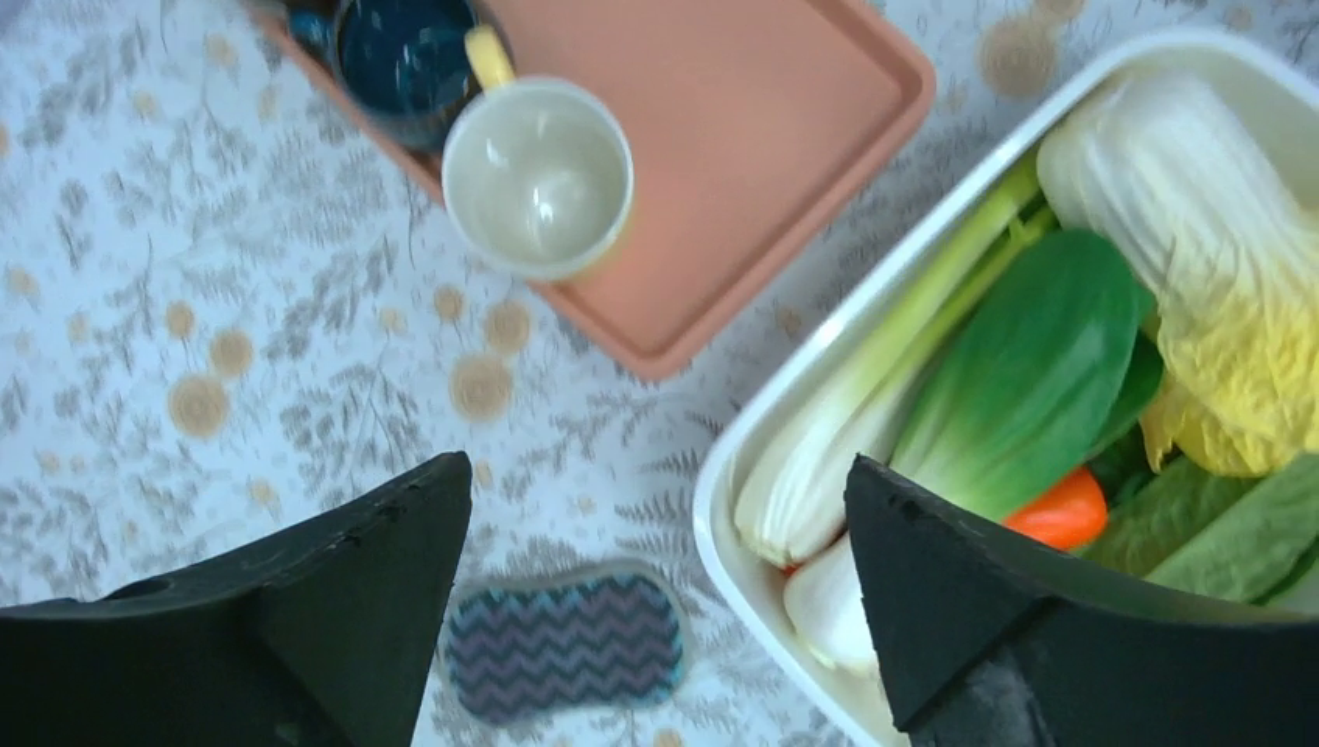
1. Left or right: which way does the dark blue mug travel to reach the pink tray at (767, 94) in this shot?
right
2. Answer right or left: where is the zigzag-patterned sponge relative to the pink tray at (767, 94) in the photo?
left
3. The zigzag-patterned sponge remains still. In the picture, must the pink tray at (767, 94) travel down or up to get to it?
down
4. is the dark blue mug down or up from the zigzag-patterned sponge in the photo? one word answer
up
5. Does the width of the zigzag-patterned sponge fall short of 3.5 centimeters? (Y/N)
N
